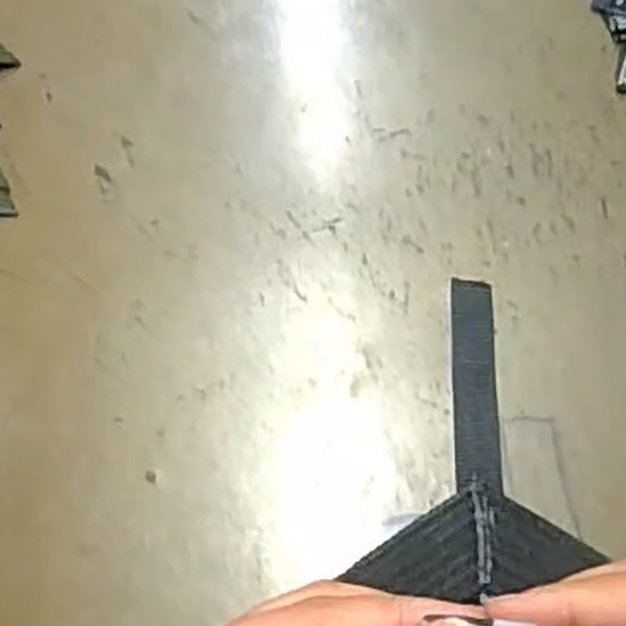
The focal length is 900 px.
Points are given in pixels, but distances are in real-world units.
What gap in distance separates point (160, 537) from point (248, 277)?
104mm

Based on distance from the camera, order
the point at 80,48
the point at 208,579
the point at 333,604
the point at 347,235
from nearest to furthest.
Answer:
the point at 333,604 < the point at 208,579 < the point at 347,235 < the point at 80,48

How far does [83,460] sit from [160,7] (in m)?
0.21

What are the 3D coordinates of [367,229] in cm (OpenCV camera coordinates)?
(2.2, -3.4, 36.9)

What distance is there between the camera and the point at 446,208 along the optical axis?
1.210 ft

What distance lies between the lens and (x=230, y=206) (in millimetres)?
378

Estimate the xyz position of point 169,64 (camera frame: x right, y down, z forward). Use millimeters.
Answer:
(-65, -113, 405)

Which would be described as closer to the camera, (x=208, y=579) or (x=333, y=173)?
(x=208, y=579)

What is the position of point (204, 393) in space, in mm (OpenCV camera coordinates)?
(-42, 31, 354)

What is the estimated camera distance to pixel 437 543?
0.33 meters

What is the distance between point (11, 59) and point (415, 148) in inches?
7.37

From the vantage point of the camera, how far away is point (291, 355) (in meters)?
0.35

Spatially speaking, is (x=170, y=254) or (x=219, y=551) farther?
(x=170, y=254)

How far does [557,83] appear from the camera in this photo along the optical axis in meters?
0.38

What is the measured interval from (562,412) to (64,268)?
207mm

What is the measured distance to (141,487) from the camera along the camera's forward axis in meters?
0.34

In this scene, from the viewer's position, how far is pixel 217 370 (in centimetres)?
35.6

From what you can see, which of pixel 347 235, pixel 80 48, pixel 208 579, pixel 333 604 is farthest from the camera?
pixel 80 48

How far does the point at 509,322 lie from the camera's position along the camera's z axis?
35.2 cm

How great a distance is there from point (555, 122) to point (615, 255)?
6.4 cm

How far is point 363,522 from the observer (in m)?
0.33

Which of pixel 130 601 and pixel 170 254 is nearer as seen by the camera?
pixel 130 601

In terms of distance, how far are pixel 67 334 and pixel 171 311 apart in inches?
1.66
